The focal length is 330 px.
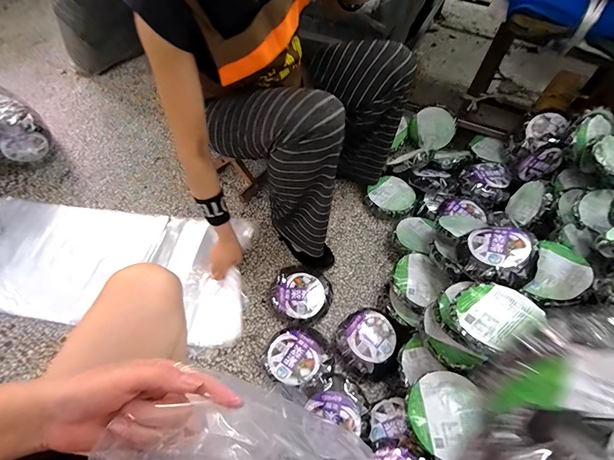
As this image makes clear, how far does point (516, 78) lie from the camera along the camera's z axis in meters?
1.589

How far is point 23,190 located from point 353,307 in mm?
1119

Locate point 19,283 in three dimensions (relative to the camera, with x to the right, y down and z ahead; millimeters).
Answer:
(-785, 147, 911)

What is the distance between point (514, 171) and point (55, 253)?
1373 mm

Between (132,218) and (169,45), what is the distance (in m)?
0.592

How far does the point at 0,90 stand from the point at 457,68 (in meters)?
1.937

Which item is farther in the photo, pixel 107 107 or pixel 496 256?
pixel 107 107

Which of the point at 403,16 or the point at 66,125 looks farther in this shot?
the point at 66,125

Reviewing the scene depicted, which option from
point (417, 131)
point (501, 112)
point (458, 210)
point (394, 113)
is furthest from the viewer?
point (501, 112)

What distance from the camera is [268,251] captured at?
3.203 feet

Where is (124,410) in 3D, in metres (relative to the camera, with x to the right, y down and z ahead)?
(-0.144, 0.143, 0.264)

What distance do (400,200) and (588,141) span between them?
505mm

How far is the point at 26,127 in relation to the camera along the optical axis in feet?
3.487

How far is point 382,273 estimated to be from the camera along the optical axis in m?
0.955

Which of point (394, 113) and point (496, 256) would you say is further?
point (394, 113)

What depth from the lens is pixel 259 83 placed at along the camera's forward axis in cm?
75.7

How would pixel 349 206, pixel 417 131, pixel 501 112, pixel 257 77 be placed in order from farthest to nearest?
pixel 501 112 → pixel 417 131 → pixel 349 206 → pixel 257 77

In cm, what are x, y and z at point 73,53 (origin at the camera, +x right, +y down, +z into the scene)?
(-99.4, -75.4, 142.3)

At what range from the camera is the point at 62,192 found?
1090 millimetres

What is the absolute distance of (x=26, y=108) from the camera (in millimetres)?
1116

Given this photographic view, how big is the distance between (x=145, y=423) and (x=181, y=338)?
0.828ft

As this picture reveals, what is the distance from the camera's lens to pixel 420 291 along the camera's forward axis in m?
0.827

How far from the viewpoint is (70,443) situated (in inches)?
10.19
